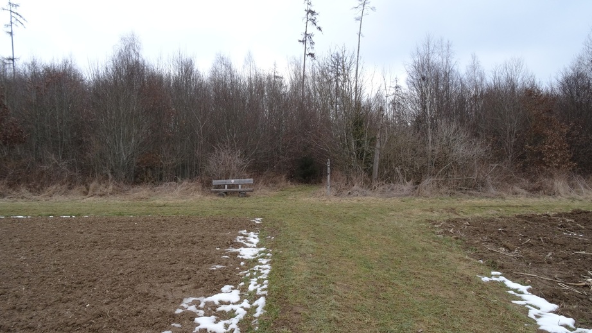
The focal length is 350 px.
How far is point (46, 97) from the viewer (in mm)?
20688

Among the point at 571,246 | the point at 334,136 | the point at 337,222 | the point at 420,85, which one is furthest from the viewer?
the point at 420,85

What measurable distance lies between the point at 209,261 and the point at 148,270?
37.1 inches

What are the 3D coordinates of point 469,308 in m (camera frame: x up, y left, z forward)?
(-1.71, -2.10, 4.18)

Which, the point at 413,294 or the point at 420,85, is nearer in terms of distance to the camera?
the point at 413,294

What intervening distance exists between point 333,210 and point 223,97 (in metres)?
13.8

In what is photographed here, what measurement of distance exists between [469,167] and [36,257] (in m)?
15.7

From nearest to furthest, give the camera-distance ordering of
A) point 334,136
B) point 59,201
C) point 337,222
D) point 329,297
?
point 329,297 → point 337,222 → point 59,201 → point 334,136

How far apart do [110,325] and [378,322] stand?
284 centimetres

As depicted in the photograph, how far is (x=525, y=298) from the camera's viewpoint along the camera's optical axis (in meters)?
4.49

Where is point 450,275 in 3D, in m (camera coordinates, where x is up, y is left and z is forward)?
(-1.68, -2.38, 5.33)

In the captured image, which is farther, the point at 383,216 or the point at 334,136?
the point at 334,136

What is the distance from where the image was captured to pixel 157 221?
361 inches

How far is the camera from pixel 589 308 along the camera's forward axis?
13.6 ft

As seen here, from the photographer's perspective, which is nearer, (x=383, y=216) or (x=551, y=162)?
(x=383, y=216)

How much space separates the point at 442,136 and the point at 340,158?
16.9 ft

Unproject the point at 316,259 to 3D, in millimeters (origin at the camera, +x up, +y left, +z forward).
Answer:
(-1607, -360, 5977)

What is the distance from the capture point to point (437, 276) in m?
5.26

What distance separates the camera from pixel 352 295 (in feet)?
14.6

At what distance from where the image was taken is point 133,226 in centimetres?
847

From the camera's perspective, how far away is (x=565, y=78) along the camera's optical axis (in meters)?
25.2

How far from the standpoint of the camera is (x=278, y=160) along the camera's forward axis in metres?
23.1

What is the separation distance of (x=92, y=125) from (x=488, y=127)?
992 inches
